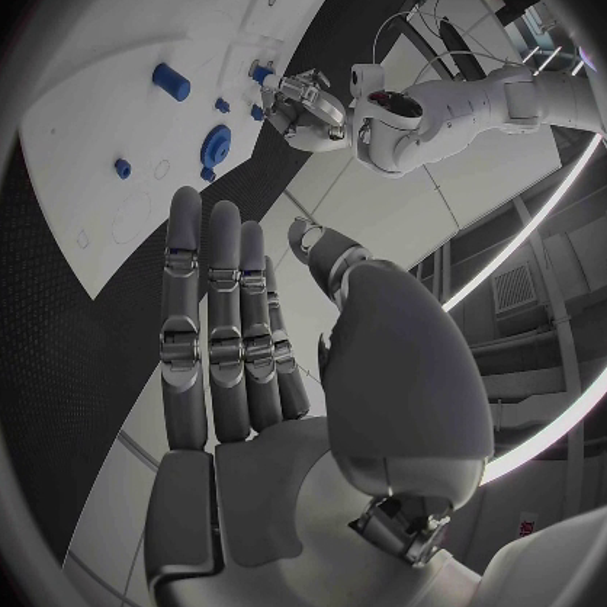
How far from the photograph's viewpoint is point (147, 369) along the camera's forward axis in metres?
0.537

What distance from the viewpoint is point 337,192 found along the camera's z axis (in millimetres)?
1639

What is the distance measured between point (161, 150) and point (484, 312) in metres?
3.389

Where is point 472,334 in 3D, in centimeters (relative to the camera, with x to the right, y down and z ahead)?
(240.8, 35.4, 214.5)

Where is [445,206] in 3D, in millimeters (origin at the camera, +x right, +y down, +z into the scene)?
(1117, -625, 1239)

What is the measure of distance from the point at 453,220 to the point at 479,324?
5.735ft

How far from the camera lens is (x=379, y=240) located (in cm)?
162.0

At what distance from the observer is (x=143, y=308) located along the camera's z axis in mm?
350

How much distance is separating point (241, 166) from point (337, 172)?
1.389 metres

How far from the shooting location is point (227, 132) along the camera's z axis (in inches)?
9.98

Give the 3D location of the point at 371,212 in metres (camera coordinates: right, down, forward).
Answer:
(0.581, -0.635, 1.574)

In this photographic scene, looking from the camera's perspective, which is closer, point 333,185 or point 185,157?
point 185,157

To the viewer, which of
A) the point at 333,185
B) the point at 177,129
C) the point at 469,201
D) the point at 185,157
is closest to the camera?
the point at 177,129

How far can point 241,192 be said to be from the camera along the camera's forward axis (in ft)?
1.791

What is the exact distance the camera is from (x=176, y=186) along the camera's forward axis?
0.809ft

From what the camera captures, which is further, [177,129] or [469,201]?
[469,201]

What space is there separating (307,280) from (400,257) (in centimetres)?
85.0

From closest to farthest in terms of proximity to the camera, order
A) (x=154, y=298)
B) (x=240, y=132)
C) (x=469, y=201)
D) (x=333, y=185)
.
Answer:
(x=240, y=132)
(x=154, y=298)
(x=469, y=201)
(x=333, y=185)

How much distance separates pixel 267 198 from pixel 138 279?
2.439ft

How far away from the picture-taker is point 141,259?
263mm

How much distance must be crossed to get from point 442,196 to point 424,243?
1.176 ft

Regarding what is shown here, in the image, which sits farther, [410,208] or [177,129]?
[410,208]

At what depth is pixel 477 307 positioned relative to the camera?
221.0cm
